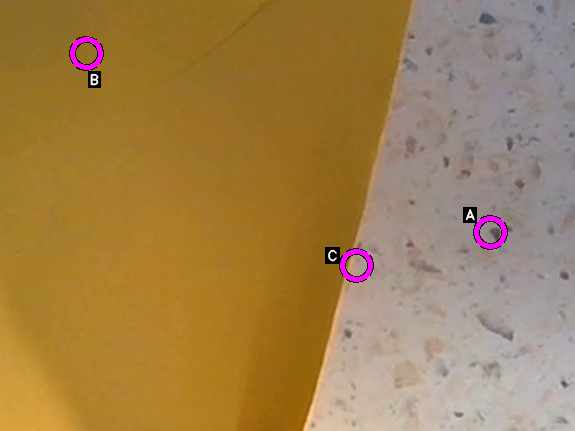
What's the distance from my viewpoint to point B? 113 millimeters
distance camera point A 119 millimeters
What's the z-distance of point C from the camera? 112 millimeters
